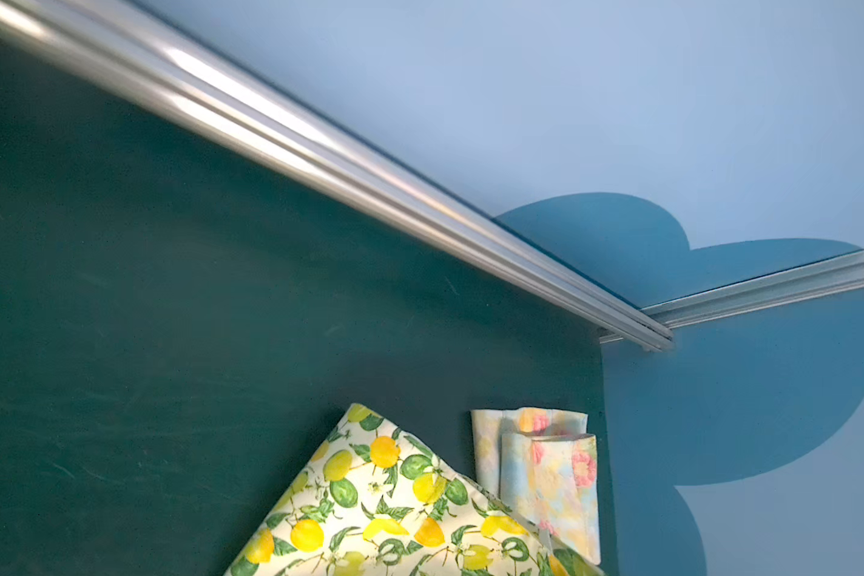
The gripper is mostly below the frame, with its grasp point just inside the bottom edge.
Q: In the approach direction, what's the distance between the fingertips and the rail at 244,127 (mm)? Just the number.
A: 230
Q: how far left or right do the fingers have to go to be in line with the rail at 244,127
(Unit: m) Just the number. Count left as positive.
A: 0.088
